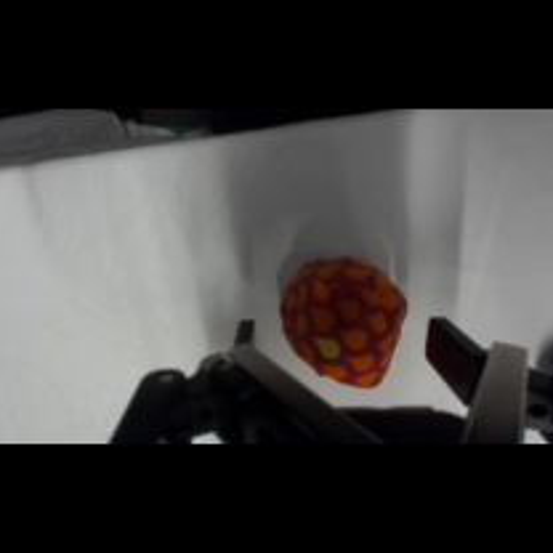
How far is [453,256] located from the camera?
18.4 cm

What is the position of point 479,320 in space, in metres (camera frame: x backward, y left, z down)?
(-0.194, -0.123, 0.027)

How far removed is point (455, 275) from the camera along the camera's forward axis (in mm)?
187

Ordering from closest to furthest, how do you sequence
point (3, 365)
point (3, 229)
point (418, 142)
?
point (418, 142)
point (3, 229)
point (3, 365)

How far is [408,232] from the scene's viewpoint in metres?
0.182

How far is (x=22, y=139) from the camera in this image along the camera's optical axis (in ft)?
1.674

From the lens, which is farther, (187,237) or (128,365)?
(128,365)

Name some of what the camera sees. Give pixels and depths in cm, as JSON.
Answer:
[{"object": "red ball", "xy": [344, 320], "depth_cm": 14.6}]

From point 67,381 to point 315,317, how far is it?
0.183 meters

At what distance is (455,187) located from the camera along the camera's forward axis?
0.174 metres

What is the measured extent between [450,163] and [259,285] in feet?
0.408

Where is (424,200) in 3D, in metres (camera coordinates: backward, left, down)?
(-0.177, -0.081, -0.042)

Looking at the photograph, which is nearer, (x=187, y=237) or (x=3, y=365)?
(x=187, y=237)

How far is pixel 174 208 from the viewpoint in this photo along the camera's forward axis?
184mm

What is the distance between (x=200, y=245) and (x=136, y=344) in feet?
0.264

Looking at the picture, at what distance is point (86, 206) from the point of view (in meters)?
0.186

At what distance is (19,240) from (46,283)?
29 millimetres

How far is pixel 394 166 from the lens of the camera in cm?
17.3
